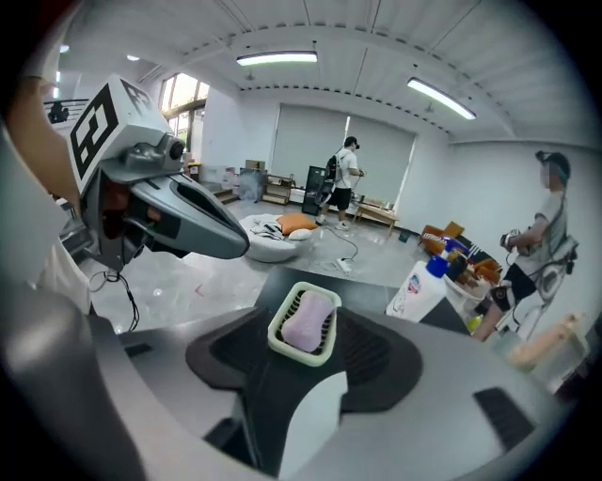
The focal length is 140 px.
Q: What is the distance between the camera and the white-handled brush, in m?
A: Not visible
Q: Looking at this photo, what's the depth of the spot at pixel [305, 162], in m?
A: 3.16 metres
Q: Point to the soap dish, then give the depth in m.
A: [276, 332], 0.16 metres
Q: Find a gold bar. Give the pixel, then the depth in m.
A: Not visible
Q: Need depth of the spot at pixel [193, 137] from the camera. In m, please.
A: 3.21 metres
